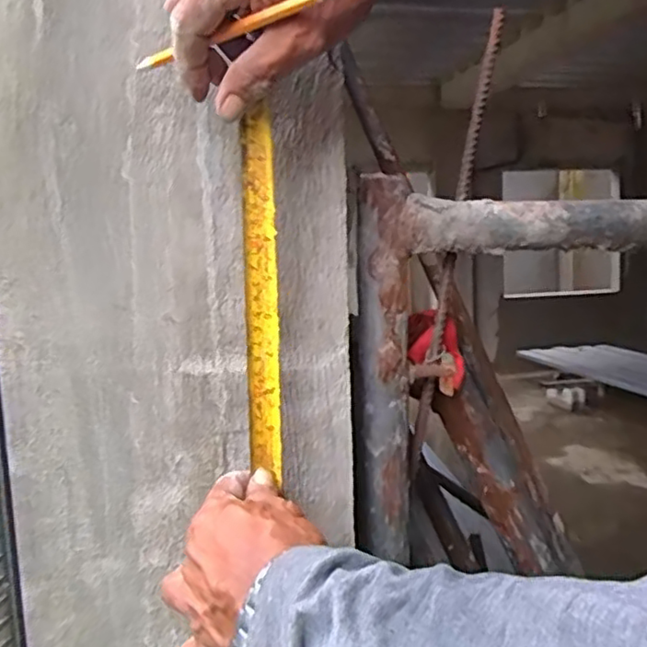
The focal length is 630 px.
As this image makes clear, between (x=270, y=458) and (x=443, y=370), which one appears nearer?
(x=270, y=458)

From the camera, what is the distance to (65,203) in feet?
1.37

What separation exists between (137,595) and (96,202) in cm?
28.1

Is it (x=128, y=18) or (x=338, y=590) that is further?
(x=128, y=18)

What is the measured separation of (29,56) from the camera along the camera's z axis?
0.40 meters

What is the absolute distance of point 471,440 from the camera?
0.63 m

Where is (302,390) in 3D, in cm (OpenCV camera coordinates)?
(-1.6, 4.9, 46.4)

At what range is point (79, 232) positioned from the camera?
419 millimetres

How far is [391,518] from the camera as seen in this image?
0.54m

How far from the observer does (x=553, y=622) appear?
0.17 m

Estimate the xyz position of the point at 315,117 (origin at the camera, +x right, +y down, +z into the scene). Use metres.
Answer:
(-0.006, -0.147, 0.443)

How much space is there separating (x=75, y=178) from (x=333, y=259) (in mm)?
186

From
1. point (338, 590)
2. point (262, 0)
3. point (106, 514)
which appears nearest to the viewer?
point (338, 590)

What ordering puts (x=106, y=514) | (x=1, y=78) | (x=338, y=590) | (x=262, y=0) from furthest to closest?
1. (x=106, y=514)
2. (x=1, y=78)
3. (x=262, y=0)
4. (x=338, y=590)

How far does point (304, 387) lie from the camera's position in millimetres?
464

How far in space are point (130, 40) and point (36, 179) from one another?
0.371 ft

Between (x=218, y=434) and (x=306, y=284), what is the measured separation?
0.411 feet

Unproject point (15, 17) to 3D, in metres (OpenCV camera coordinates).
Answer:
(-0.202, -0.200, 0.396)

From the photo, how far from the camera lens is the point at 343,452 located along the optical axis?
1.554 feet

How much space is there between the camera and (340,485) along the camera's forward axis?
1.557ft

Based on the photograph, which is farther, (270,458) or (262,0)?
(270,458)

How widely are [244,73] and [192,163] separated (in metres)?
0.09

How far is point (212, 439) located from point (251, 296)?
0.373 feet
